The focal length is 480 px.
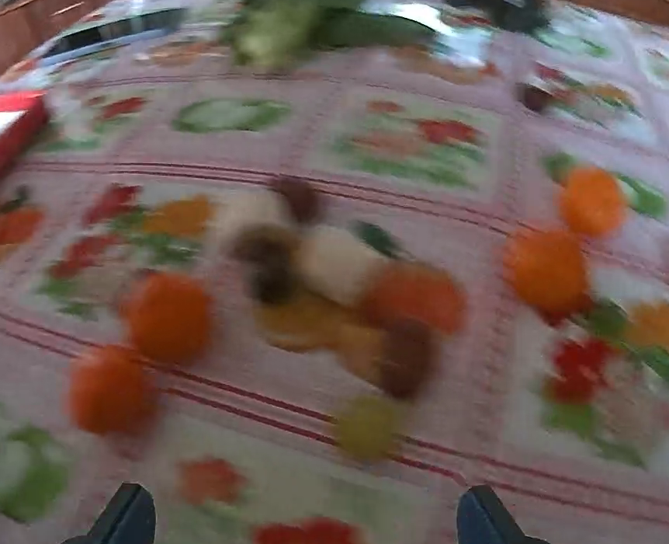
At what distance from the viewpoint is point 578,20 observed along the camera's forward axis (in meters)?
0.44

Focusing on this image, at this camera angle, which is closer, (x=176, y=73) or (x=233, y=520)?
(x=233, y=520)

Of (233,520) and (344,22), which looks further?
(344,22)

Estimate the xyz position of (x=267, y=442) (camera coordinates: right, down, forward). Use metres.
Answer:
(-0.023, 0.059, 0.158)

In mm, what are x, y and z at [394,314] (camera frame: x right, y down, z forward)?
(24, 17, 193)

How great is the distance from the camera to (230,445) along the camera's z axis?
0.519 ft

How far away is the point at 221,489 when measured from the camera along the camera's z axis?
14.7 centimetres

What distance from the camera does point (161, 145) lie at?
0.29m

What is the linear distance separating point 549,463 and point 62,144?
364 mm

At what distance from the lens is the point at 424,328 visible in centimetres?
16.8

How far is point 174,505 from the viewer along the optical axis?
0.14 metres

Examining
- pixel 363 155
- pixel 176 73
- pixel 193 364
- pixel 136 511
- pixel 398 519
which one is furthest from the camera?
pixel 176 73

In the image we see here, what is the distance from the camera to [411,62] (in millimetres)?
347

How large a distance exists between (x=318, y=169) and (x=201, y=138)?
0.09 meters

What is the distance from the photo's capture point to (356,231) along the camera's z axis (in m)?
0.22

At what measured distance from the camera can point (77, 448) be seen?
0.515 ft

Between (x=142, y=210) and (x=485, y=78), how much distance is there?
260 millimetres

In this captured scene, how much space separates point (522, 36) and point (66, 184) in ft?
1.36

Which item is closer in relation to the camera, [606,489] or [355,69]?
[606,489]

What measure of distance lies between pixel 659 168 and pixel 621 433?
0.20 meters

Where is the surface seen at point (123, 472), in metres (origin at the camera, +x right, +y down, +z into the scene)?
(-0.077, 0.071, 0.151)

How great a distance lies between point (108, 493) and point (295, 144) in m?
0.21

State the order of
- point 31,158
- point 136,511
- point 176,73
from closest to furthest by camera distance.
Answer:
point 136,511, point 31,158, point 176,73
